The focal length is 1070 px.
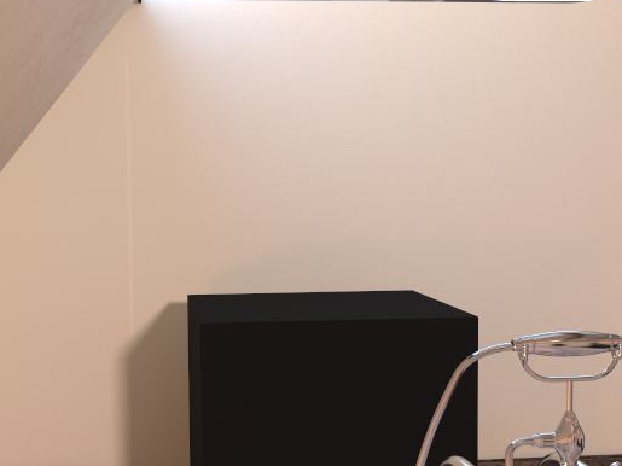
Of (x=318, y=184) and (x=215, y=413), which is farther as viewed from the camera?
(x=318, y=184)

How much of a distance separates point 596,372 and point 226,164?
1.82 meters

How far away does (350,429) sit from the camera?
3340 millimetres

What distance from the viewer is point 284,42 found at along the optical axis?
435 centimetres

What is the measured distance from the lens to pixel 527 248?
4555 mm

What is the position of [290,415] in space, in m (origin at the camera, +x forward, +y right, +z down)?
(3.31, -0.06, 0.57)

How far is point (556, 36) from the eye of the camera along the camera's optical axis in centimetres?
453

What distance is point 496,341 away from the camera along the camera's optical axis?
15.0 feet

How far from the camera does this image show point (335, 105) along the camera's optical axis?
439 cm

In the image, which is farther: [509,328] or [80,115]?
[509,328]

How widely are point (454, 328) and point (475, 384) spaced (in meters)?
0.19

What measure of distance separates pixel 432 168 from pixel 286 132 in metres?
0.63

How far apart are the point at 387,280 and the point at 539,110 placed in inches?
37.6

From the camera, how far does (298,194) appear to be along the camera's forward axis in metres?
4.38

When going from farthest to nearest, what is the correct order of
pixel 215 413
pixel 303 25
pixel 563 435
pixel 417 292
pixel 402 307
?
pixel 303 25 → pixel 417 292 → pixel 402 307 → pixel 215 413 → pixel 563 435

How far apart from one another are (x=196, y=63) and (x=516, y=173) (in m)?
1.41

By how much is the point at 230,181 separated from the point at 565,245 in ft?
4.75

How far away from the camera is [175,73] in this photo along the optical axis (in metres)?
4.28

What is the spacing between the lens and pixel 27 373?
168 inches

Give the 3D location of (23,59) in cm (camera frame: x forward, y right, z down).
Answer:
(126, -34, -21)

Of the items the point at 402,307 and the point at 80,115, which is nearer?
the point at 402,307

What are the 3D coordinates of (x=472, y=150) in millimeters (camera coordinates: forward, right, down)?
(4496, 671, -344)

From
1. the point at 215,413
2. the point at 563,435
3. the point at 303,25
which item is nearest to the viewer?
the point at 563,435
